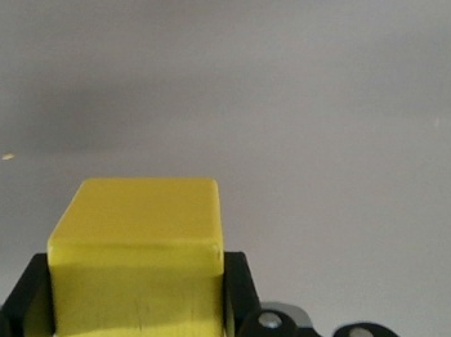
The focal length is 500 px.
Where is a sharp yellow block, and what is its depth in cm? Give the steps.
Position in the image: (138, 297)
Edges: (50, 285), (223, 285)
Apparent span = 223 - 50 = 173 px
True span ≈ 4.8 cm
Distance from the camera = focal length · true span / apparent span = 500 · 4.8 / 173 = 13.9 cm
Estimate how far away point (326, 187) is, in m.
0.370
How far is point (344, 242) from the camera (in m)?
0.388
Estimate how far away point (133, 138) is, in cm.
36.7
